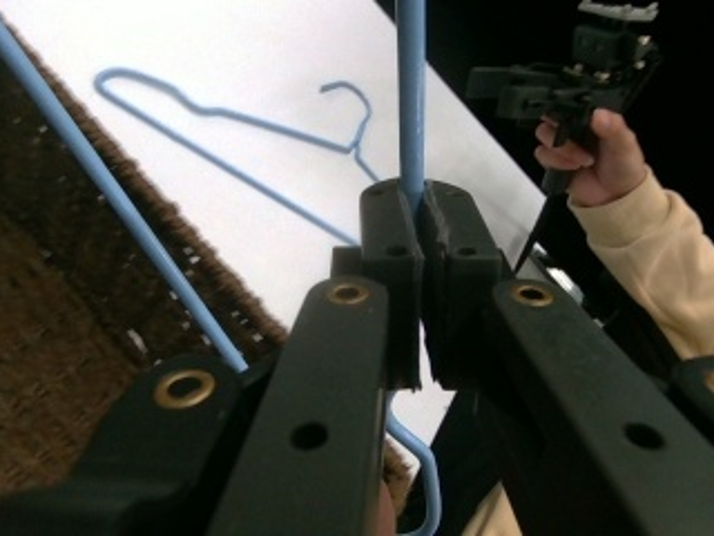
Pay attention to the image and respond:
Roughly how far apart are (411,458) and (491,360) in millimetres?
291

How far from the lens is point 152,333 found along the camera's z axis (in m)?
0.250

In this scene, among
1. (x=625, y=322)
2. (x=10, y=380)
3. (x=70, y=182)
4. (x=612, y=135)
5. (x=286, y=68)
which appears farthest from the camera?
(x=625, y=322)

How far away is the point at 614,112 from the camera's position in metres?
0.395

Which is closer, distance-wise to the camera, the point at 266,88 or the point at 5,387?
the point at 5,387

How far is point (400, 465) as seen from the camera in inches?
7.74

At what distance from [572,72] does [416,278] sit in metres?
0.413

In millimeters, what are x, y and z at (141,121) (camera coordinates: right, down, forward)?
(-152, -103, 348)

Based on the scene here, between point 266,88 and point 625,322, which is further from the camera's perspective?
point 625,322

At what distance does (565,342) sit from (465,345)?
25 mm

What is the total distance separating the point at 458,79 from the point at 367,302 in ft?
2.223

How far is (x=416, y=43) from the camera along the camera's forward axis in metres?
0.104

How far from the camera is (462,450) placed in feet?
1.316

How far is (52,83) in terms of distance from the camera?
18.7 cm

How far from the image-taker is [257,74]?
1.454 feet

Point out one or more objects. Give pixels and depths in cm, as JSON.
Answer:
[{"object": "bar", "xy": [409, 101], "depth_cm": 10.9}]

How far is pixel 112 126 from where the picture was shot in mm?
333

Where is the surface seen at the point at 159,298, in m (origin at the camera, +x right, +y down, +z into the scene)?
(-0.090, 0.014, 0.226)
